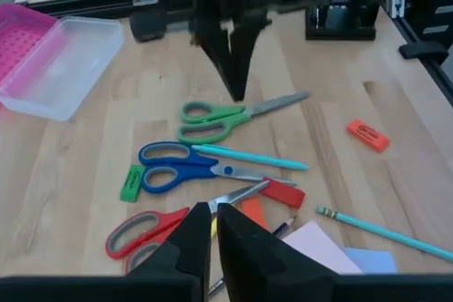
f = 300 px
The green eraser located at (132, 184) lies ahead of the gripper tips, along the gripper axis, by 237 mm.
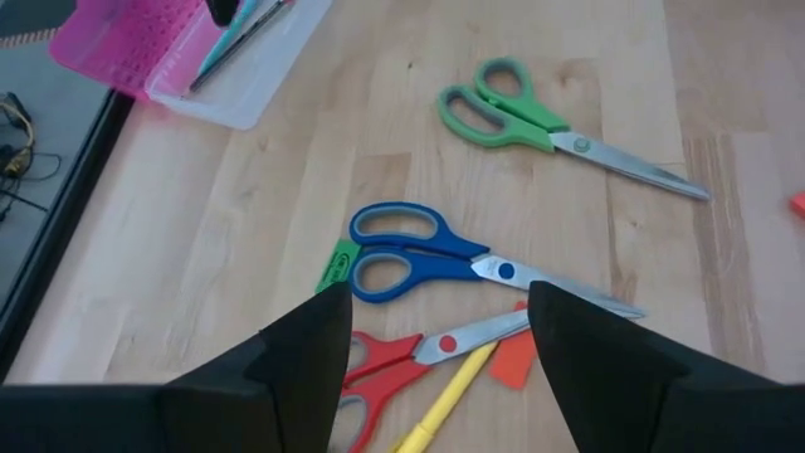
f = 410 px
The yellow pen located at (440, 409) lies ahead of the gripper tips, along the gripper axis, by 90 mm.
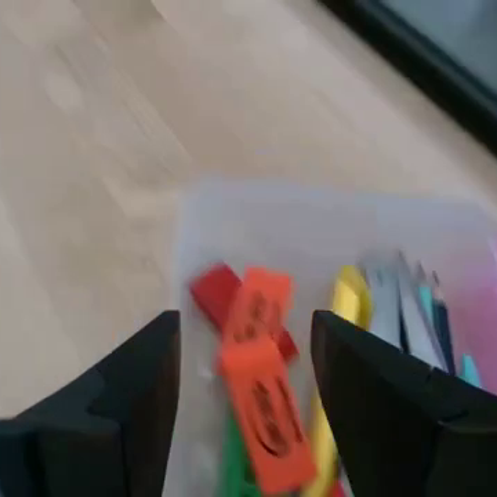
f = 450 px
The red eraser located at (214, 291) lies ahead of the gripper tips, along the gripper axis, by 71 mm.
